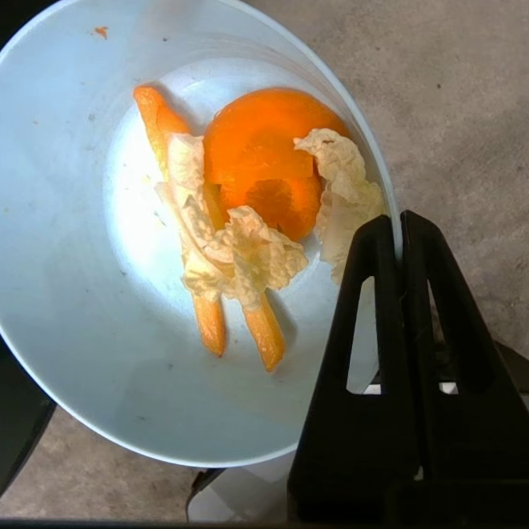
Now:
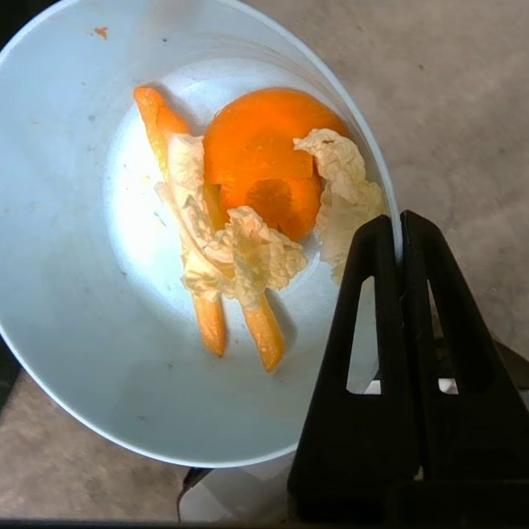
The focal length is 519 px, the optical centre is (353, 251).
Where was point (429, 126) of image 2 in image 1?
[447, 144]
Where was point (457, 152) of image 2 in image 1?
[474, 169]
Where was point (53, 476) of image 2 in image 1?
[73, 489]
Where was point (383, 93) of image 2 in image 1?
[401, 111]
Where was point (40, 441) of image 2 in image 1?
[61, 454]
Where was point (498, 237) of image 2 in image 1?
[516, 253]
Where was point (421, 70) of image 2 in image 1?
[438, 89]
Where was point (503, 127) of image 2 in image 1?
[521, 145]
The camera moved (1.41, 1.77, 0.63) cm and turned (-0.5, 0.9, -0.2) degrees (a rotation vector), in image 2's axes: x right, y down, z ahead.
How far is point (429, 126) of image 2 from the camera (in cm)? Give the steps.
In image 1: (447, 144)
Lens distortion: small
Corrected for the turn = (447, 144) rotated by (0.5, -0.9, 0.2) degrees = (439, 140)
Parallax in y = 140 - 126 = 14 px
Pixels from centre = 140 - 251 = -111 px
Depth = (focal length × move down - pixels from centre × move ahead) / parallax = (519 × 1.77 - (-111) × 0.63) / 14 = (918.63 - (-69.93)) / 14 = 988.56 / 14 = 70.6 cm
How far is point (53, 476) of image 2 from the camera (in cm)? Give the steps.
In image 1: (73, 489)
Lens distortion: small
Corrected for the turn = (73, 489) rotated by (0.5, -0.9, 0.2) degrees = (63, 485)
Parallax in x = 63 - 53 = 10 px
Pixels from centre = 63 - 353 = -290 px
Depth = (focal length × move right - pixels from centre × move ahead) / parallax = (519 × 1.41 - (-290) × 0.63) / 10 = (731.79 - (-182.7)) / 10 = 914.49 / 10 = 91.4 cm
